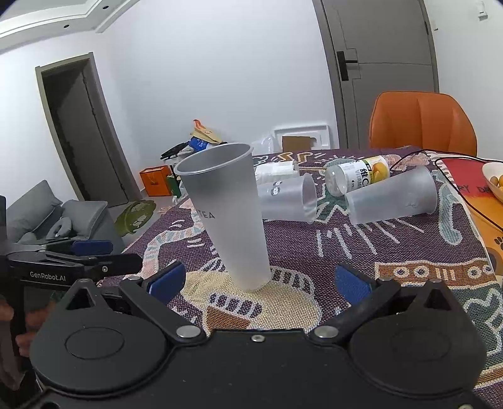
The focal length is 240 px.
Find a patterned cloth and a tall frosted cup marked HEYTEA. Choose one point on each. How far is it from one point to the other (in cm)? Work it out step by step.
Patterned cloth: at (416, 249), depth ≈ 28.0 cm
Tall frosted cup marked HEYTEA: at (217, 176), depth ≈ 21.0 cm
Offset across the image ≈ 28.1 cm
Depth offset = 28.0 - 21.0 = 7.0 cm
Straight-line distance = sqrt(offset across the image^2 + depth offset^2) = sqrt(28.1^2 + 7.0^2) = 29.0 cm
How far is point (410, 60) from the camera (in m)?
1.196
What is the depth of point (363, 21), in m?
1.168
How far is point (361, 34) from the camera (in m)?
1.235
